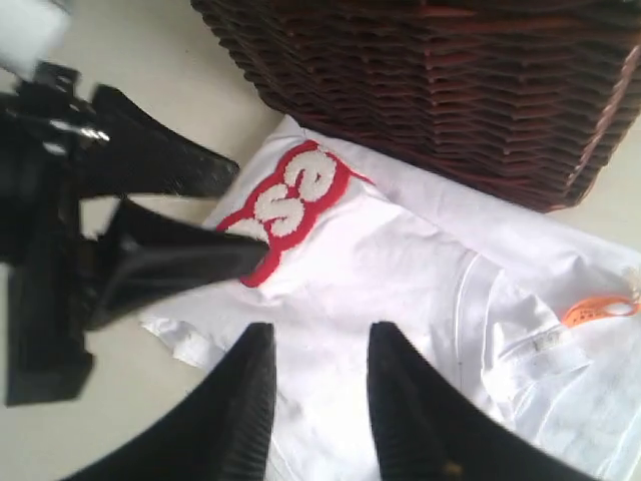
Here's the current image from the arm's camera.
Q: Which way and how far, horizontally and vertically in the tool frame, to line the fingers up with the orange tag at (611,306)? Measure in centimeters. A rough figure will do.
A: right by 19 cm and down by 10 cm
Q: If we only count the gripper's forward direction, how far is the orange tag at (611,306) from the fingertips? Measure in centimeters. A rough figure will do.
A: 19 cm
